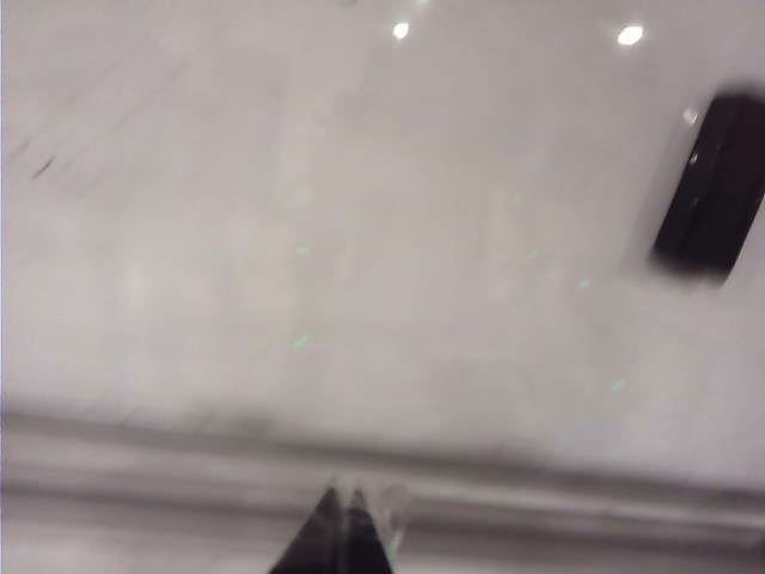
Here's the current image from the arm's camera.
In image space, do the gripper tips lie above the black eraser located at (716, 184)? no
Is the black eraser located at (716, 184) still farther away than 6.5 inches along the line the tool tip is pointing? yes
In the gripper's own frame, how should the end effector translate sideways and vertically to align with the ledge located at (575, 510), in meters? right: 0.152 meters, down: 0.283 meters
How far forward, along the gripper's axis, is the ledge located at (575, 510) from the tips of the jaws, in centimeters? 22.9 centimeters
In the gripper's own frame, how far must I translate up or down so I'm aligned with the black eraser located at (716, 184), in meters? down: 0.044 meters
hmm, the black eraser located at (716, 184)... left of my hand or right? right
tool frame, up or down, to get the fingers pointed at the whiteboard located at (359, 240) down
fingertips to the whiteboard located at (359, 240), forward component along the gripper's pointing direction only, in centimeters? 28.3 centimeters
